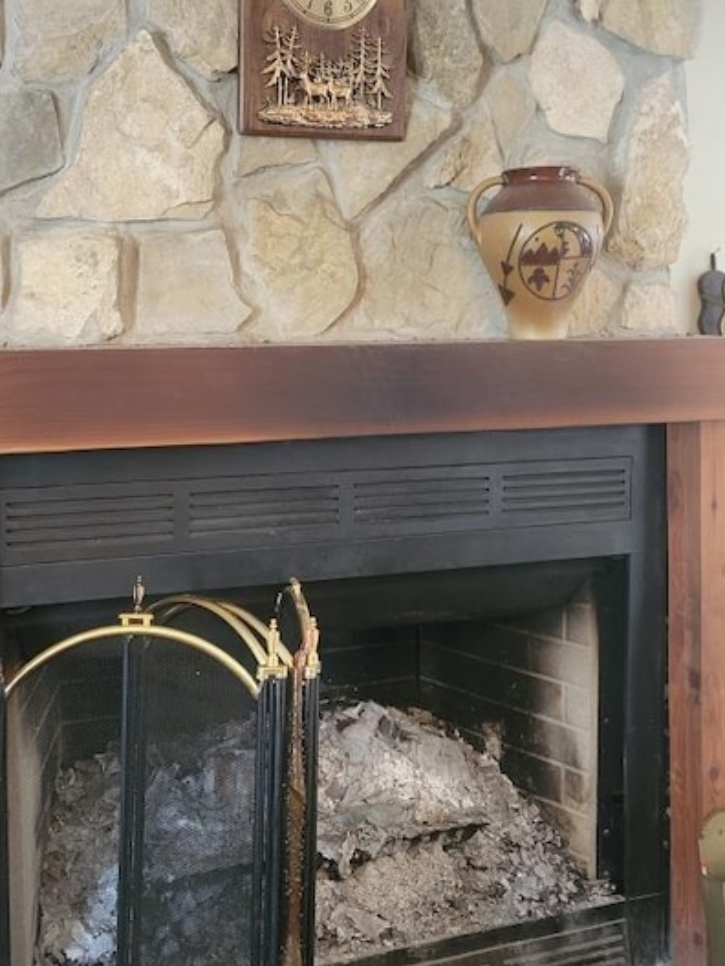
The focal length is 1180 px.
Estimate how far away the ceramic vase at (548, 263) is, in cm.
177.2
